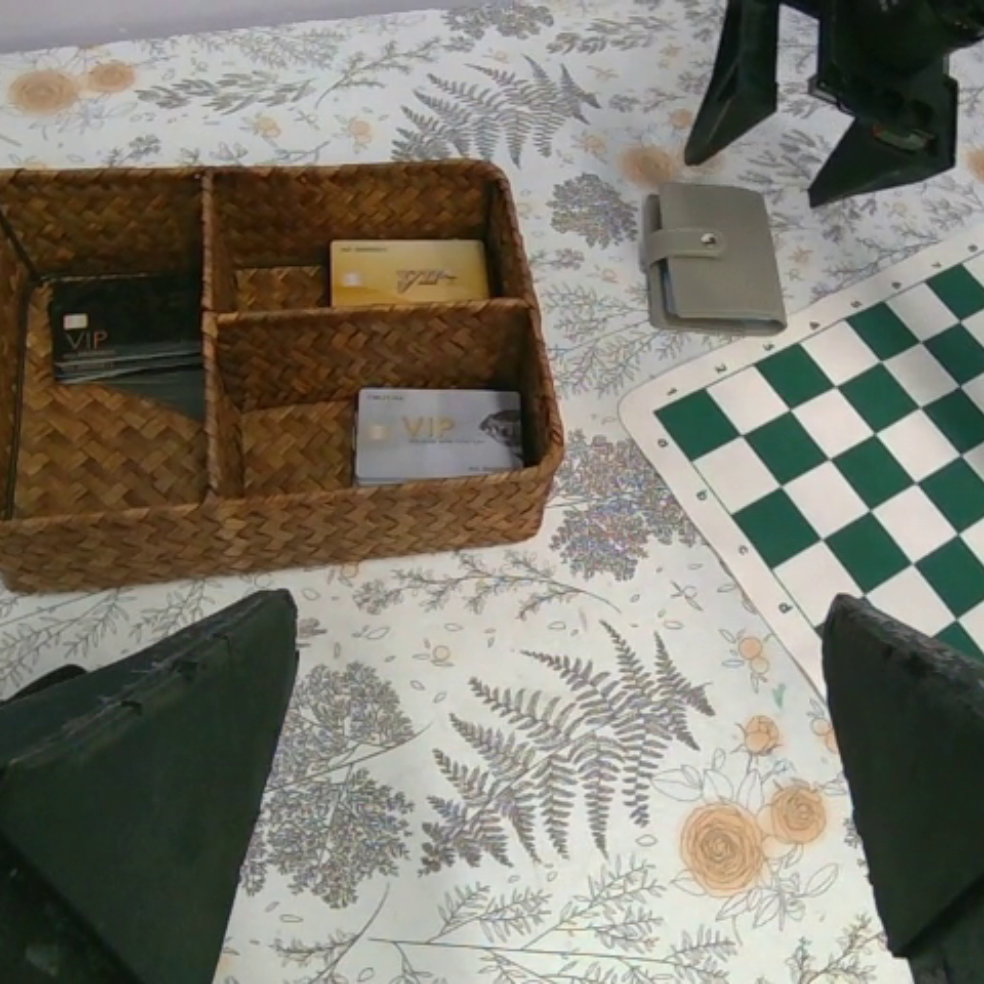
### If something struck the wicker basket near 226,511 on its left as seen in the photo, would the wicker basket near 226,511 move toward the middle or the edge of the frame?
The middle

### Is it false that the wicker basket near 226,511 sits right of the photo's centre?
Yes

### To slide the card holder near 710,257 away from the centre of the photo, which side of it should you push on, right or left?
Left

